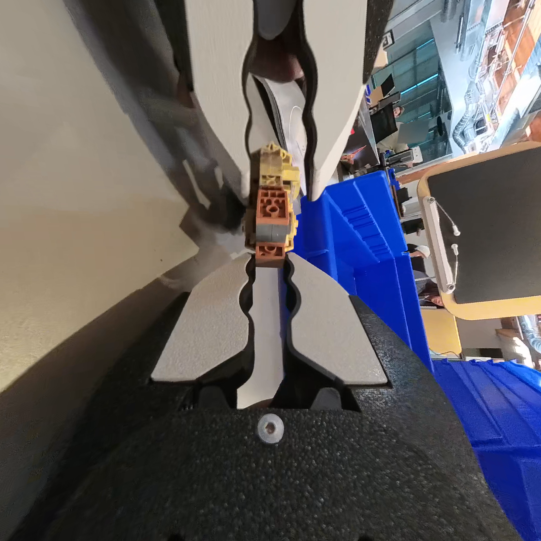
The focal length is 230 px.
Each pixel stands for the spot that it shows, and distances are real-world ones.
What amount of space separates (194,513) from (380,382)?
5.2cm

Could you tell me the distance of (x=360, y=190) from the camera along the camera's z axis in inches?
8.70

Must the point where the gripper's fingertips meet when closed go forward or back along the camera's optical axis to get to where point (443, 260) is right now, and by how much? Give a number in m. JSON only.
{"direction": "forward", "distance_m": 0.336}

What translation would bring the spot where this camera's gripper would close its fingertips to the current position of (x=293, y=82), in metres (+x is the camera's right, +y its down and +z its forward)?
(0.033, -0.258, 0.177)

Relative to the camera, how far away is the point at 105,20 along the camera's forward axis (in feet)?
0.394

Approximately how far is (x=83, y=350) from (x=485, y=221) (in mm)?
659

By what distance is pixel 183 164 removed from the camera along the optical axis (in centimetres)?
14.7

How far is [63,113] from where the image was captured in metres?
0.097

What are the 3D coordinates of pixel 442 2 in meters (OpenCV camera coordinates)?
(3.525, -5.494, 4.651)

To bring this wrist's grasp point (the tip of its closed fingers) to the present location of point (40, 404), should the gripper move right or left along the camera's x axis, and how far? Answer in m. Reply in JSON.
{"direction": "left", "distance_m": 0.077}

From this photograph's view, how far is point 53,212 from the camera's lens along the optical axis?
0.289 ft

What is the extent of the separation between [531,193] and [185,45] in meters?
0.667

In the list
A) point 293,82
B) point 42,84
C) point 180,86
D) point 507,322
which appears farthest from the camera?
point 507,322

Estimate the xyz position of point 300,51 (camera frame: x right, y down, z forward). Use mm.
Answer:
(14, -101, 104)

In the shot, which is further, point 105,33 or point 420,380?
point 105,33

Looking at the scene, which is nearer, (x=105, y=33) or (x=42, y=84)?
(x=42, y=84)

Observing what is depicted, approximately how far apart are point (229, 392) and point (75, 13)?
18.4cm

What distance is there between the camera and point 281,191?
0.126 metres

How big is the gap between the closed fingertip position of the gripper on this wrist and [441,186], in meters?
0.544

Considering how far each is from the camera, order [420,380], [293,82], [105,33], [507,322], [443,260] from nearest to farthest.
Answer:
1. [420,380]
2. [105,33]
3. [293,82]
4. [443,260]
5. [507,322]

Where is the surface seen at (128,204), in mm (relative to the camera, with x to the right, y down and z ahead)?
(-70, -32, 112)

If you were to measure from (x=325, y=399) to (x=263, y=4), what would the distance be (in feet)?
0.547

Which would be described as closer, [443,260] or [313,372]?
[313,372]

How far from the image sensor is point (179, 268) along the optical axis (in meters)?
0.130

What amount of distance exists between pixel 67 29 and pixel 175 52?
5.8 centimetres

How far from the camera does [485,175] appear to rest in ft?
1.556

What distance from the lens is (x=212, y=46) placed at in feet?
0.306
